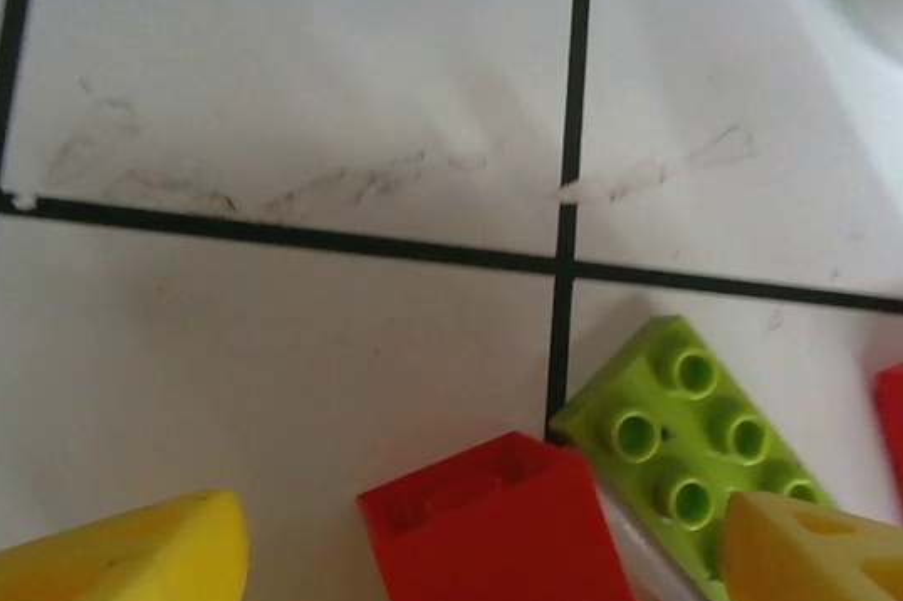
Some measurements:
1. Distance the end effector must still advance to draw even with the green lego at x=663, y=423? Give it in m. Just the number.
0.027
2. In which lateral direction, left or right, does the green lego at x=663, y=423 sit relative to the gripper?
right
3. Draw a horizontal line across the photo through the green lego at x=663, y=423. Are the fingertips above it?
no
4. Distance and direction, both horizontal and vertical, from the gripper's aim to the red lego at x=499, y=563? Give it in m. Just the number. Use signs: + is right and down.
0.002, 0.002
